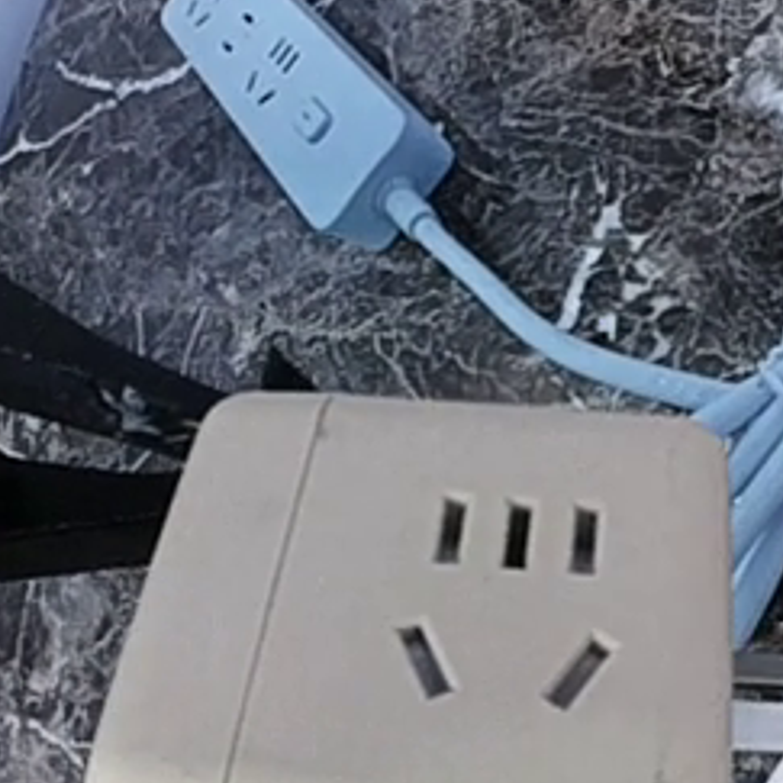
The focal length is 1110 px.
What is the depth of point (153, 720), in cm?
9.1
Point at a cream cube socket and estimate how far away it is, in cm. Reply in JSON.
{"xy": [420, 713], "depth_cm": 9.2}
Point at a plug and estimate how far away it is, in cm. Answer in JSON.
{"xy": [333, 133], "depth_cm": 31.2}
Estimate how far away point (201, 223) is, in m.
0.398
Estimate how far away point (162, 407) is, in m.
0.126
